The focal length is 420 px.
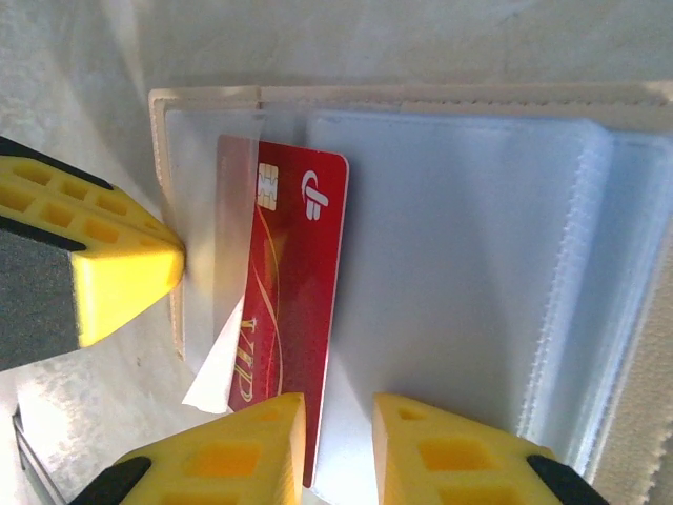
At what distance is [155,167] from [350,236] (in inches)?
4.40

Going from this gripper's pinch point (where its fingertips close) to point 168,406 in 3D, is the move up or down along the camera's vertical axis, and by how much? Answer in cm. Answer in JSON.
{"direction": "down", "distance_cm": 3.6}

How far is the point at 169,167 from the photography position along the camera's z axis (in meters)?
0.154

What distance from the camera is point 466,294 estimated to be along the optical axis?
7.6 centimetres

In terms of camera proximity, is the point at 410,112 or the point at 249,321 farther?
the point at 249,321

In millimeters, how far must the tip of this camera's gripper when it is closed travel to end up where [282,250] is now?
40

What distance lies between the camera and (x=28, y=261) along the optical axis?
0.358 feet

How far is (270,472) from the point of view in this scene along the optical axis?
0.060 metres

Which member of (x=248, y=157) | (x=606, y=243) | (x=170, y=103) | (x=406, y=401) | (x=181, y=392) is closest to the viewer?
(x=606, y=243)

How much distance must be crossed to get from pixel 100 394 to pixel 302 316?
23.1 cm

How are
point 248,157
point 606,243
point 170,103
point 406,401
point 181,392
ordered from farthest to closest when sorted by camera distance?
point 181,392 > point 170,103 > point 248,157 > point 406,401 > point 606,243

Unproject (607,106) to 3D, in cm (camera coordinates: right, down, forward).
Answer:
(4.2, -2.3, 6.3)

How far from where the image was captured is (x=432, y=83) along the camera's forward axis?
0.082m

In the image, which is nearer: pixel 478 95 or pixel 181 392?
pixel 478 95

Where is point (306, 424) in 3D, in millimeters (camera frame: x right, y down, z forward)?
(-8, 43, 105)

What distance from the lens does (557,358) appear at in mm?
68

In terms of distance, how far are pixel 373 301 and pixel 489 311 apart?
24mm

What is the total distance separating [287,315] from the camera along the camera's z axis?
0.104m

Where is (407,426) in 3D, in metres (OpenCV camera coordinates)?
(0.013, 0.030, 0.073)

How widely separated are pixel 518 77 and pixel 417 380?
0.060m

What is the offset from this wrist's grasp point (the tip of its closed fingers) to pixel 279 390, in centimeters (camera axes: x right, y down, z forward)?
(-1.6, 0.1, 1.7)

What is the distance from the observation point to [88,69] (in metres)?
0.195

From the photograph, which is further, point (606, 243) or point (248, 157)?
point (248, 157)

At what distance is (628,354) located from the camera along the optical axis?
6.6 centimetres

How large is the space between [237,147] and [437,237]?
0.065 m

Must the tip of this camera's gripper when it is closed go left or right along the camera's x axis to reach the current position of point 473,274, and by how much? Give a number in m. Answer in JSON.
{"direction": "right", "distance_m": 0.024}

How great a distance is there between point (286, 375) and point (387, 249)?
0.046m
